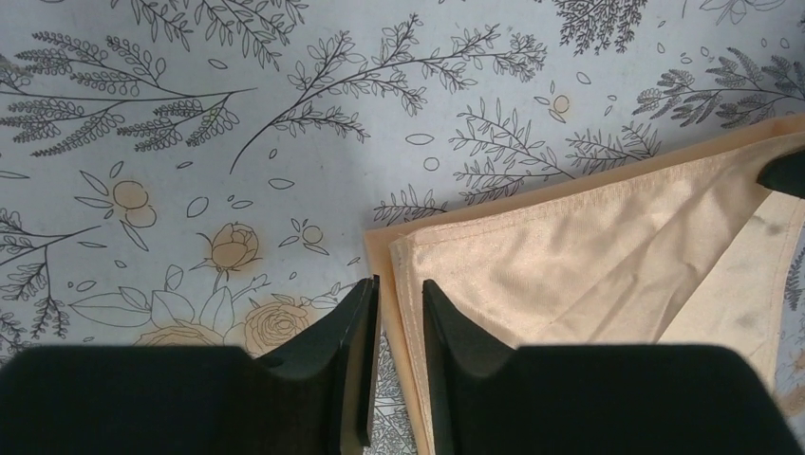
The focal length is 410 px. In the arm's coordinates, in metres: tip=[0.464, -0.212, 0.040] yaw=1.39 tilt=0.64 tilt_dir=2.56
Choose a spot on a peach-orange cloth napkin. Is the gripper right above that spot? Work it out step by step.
Peach-orange cloth napkin: pixel (635, 255)
Going straight down, the gripper lands at: (383, 261)
Gap right in the picture ≈ 0.130 m
Gap up in the picture ≈ -0.008 m
Picture right, in the arm's axes = (cos(yaw), sin(yaw)) = (cos(1.39), sin(1.39)) = (0.180, 0.984)
Picture up, in the arm's axes = (-sin(yaw), cos(yaw)) = (-0.984, 0.180)
Move = gap right × picture right + gap up × picture up = 0.130 × (0.180, 0.984) + (-0.008) × (-0.984, 0.180) = (0.031, 0.126) m
Target = tip + move = (0.464, -0.212) + (0.031, 0.126) = (0.495, -0.086) m
Distance to move = √(0.031² + 0.126²) = 0.130 m
Lined up (within 0.02 m)? 0.130 ≥ 0.02, so no
